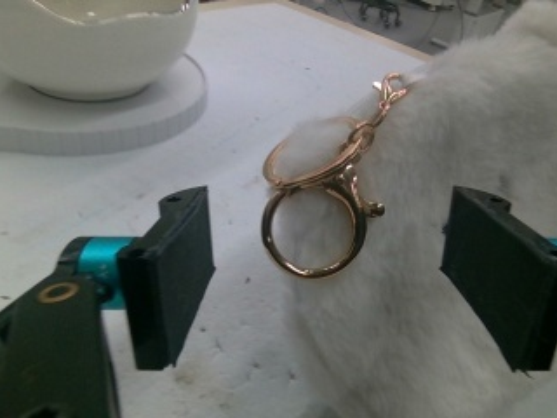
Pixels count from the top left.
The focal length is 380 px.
Camera-to-point at x=28, y=131 range? Use a full sentence. Answer: Measured from the camera, the point at x=28, y=131 is 0.206 m away.
What distance separates the point at x=265, y=46 from the camera? Use a full sentence. Answer: The camera sees the point at x=265, y=46 at a depth of 0.411 m.
Can you see whether the point at x=227, y=330 or the point at x=42, y=56 is farther from the camera? Use a full sentence. Answer: Of the point at x=227, y=330 and the point at x=42, y=56, the more remote from the camera is the point at x=42, y=56.
depth of the point at x=173, y=187
Use a full sentence. Answer: Measured from the camera, the point at x=173, y=187 is 0.212 m away.
